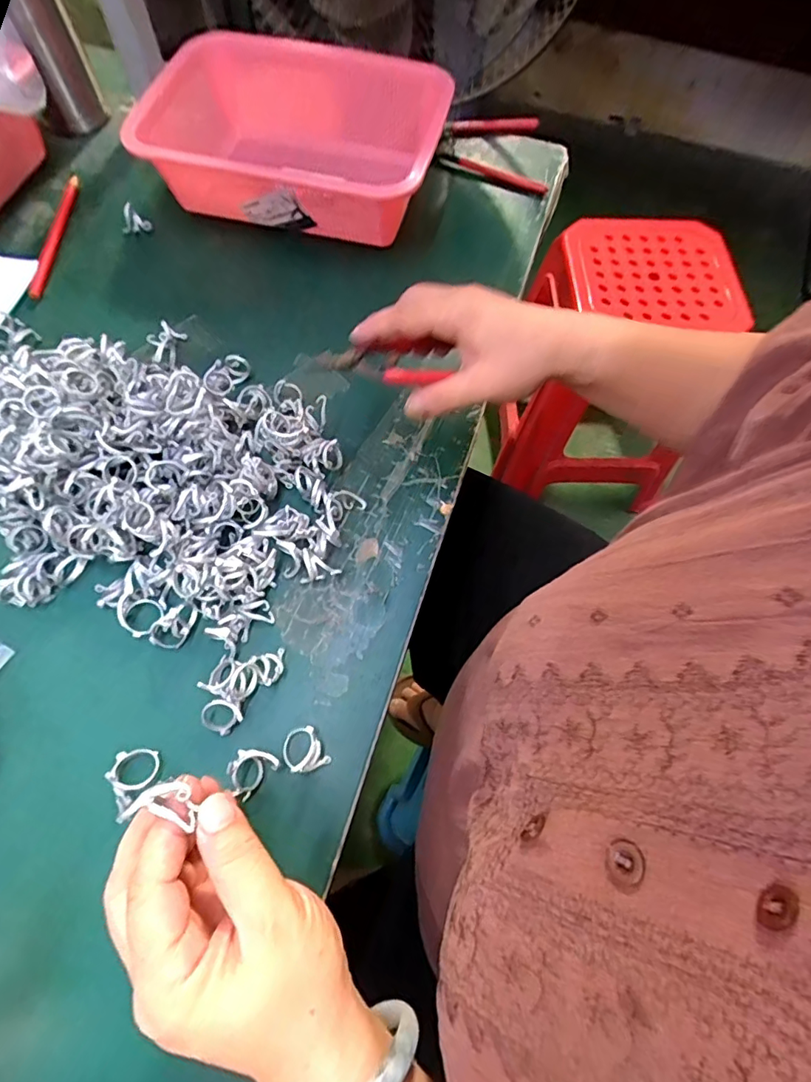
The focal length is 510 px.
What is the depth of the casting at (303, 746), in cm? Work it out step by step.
Opposite edges: (293, 729), (315, 771)
Actual span: about 2.9 cm
Span in the image = sqrt((315 - 293)^2 + (771 - 729)^2) = 47 px
Distance from the camera = focal length * actual span / span in the image = 510 * 2.9 / 47 = 31.5 cm
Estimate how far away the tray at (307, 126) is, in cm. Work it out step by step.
Opposite edges: (130, 109), (431, 163)
Actual span: about 28.8 cm
Span in the image = sqrt((431 - 130)^2 + (163 - 109)^2) = 306 px
Distance from the camera = focal length * actual span / span in the image = 510 * 28.8 / 306 = 48.0 cm
